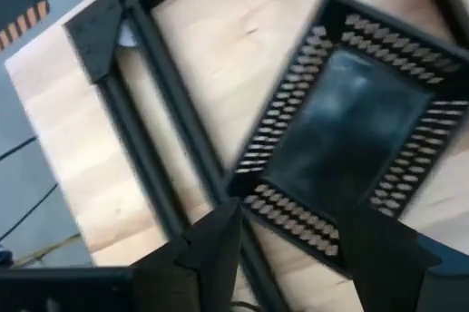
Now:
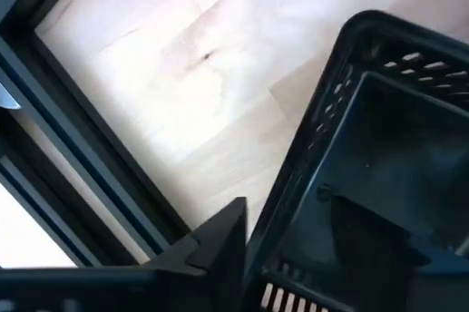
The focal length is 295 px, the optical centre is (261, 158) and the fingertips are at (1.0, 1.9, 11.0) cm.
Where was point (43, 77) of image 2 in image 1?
[155, 33]
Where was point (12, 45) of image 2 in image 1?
[144, 10]
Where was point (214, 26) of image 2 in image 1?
[257, 16]
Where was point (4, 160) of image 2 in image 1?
[110, 82]
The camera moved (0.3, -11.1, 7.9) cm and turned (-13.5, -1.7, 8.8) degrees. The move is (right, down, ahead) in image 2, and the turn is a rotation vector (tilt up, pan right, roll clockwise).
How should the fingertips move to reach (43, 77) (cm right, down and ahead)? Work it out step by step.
Same point in image 1: (155, 33)
Lens distortion: small
With the camera's turn undone = (155, 33) rotated by (13.5, 1.7, -8.8) degrees = (126, -37)
Parallax in y = -37 - 77 = -114 px
Pixels from centre = -37 - 158 = -195 px
Depth = (focal length × move down - pixels from centre × move ahead) / parallax = (295 × (-11.1) - (-195) × 7.9) / (-114) = (-3274.5 - (-1540.5)) / (-114) = -1734 / (-114) = 15.2 cm
Right of the camera ≈ -11.4 cm
Down from the camera ≈ -4.3 cm
From the fingertips = (right, down, depth) - fingertips = (-11.4, -4.3, 15.2) - (1.0, 1.9, 11.0) = (-12.4, -6.2, 4.2) cm
Between the fingers? no
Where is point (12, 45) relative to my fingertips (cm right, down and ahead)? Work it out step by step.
Same point in image 1: (144, 10)
Lens distortion: small
With the camera's turn undone = (144, 10) rotated by (13.5, 1.7, -8.8) degrees = (107, -64)
Parallax in y = -64 - 45 = -109 px
Pixels from centre = -64 - 158 = -222 px
Depth = (focal length × move down - pixels from centre × move ahead) / parallax = (295 × (-11.1) - (-222) × 7.9) / (-109) = (-3274.5 - (-1753.8)) / (-109) = -1520.7 / (-109) = 14.0 cm
Right of the camera ≈ -12.0 cm
Down from the camera ≈ -5.4 cm
From the fingertips = (right, down, depth) - fingertips = (-12.0, -5.4, 14.0) - (1.0, 1.9, 11.0) = (-13.0, -7.3, 3.0) cm
Between the fingers? no
